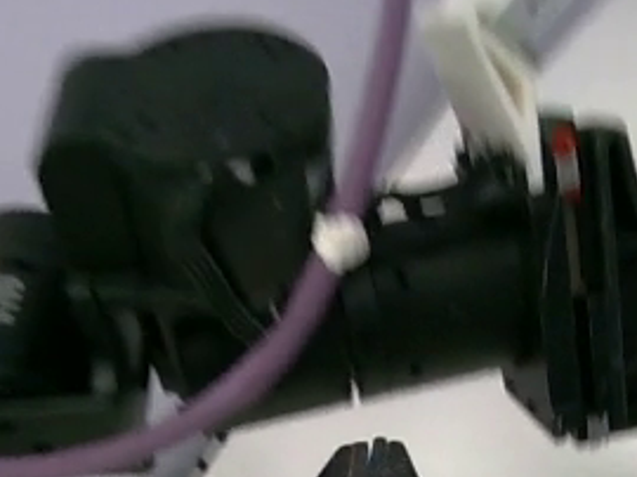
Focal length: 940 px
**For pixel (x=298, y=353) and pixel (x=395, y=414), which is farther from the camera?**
Pixel (x=395, y=414).

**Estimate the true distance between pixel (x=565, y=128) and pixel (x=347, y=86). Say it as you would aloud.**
Five hundred seventy-five millimetres.

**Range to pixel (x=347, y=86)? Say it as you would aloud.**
Eight hundred thirty-three millimetres.

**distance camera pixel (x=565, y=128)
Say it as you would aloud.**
Two hundred sixty-nine millimetres.

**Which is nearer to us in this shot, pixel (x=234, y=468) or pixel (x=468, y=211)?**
Pixel (x=468, y=211).

